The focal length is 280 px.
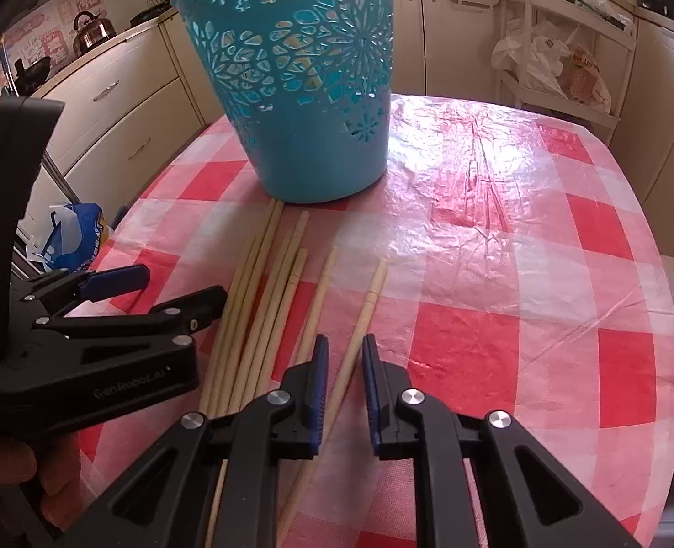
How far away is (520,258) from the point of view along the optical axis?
0.14 meters

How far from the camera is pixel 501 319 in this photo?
12.5 centimetres

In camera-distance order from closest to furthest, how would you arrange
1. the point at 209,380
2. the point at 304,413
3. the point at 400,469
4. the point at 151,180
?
the point at 304,413 < the point at 400,469 < the point at 209,380 < the point at 151,180

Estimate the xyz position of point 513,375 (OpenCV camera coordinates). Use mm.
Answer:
(83, 48, 108)

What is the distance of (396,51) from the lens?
72.6 cm

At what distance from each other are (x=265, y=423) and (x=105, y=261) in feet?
0.83

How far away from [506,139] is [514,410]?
23.1cm

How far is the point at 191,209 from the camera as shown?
21.8 centimetres

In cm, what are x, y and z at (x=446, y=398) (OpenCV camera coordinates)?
(4.9, 5.6, 11.1)

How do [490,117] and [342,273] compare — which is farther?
[490,117]

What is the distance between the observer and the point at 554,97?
1.450 ft

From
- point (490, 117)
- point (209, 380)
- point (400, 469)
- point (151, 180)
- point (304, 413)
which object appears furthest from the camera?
point (151, 180)

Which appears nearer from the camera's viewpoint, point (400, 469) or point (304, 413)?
point (304, 413)

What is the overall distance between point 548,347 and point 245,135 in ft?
0.69

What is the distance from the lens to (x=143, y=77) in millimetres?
794

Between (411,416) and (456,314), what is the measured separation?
0.07 meters

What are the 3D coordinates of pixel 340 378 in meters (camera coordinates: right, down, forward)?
(0.001, 0.049, 0.125)

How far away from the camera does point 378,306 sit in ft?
0.47

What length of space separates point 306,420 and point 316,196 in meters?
0.14

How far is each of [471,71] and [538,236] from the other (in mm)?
900

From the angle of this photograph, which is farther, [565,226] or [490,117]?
[490,117]

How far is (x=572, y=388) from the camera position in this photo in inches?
3.71

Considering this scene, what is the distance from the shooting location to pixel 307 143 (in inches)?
5.81
